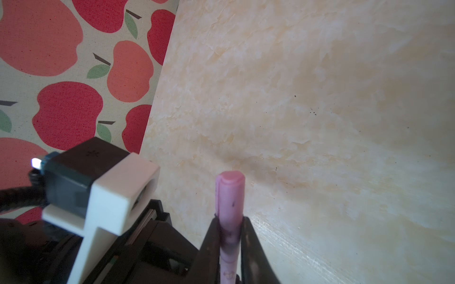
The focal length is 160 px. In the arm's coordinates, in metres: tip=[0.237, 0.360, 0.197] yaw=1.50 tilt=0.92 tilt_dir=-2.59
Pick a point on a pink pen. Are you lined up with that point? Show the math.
Pink pen: pixel (229, 192)
Where the gripper would land if lowered vertically: (302, 194)
Offset right in the picture ≈ 0.015 m (as if seen from straight overhead; perspective puts the point's pixel left of the landing spot)
Offset up in the picture ≈ 0.019 m
Picture right, in the arm's axes = (cos(yaw), sin(yaw)) = (cos(1.50), sin(1.50)) = (0.071, 0.997)
Picture up, in the arm's axes = (-sin(yaw), cos(yaw)) = (-0.997, 0.071)
Move = offset right × picture right + offset up × picture up = 0.015 × (0.071, 0.997) + 0.019 × (-0.997, 0.071) = (-0.018, 0.016) m
New position = tip + move = (0.237, 0.360) + (-0.018, 0.016) = (0.219, 0.376) m
Length of the move = √((-0.018)² + 0.016²) = 0.024 m
Lined up (within 0.02 m)? 0.024 ≥ 0.02, so no
